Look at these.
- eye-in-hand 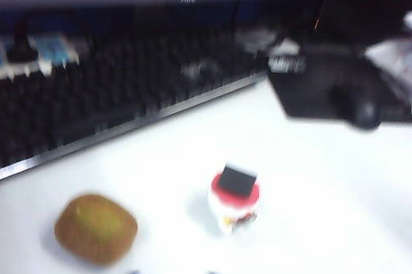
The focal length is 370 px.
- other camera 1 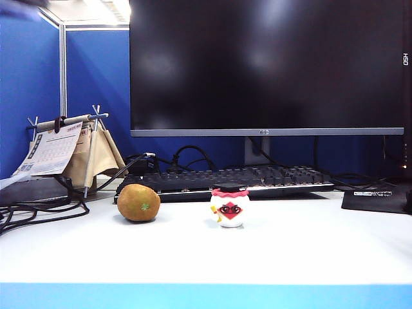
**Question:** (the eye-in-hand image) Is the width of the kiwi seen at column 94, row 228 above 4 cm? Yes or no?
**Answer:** Yes

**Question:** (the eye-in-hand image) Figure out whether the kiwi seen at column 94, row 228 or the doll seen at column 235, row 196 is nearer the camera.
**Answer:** kiwi

